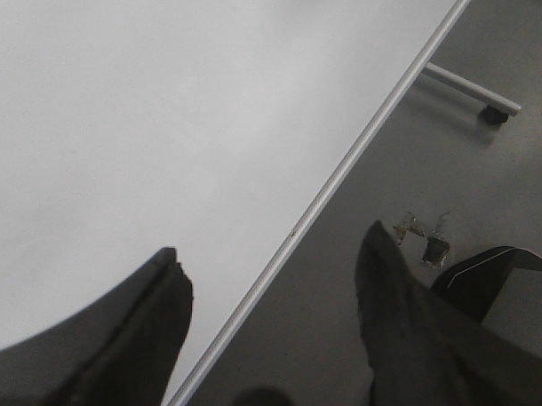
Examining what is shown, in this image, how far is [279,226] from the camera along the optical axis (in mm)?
397

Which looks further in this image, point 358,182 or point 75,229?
point 358,182

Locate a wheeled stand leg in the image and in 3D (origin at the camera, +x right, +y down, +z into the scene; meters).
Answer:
(472,91), at (0.463, -0.256, 1.004)

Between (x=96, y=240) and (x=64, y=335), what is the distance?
0.845ft

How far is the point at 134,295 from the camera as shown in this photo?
85 mm

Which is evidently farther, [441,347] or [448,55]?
[448,55]

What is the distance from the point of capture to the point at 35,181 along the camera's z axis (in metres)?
0.279

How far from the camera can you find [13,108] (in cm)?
26.1

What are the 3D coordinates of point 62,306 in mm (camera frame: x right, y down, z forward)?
(-145, 72, 313)

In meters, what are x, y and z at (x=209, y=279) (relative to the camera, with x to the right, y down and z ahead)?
(-0.052, 0.064, 0.371)

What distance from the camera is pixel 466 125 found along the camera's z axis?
41.30 inches

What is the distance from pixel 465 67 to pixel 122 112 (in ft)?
3.348

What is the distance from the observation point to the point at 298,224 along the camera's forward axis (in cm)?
40.7

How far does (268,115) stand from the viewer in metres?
0.357

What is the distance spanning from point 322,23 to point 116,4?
16.4 cm

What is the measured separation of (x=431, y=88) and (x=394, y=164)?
0.759ft

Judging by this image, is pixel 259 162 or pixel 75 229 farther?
pixel 259 162

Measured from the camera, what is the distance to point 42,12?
25.8 cm
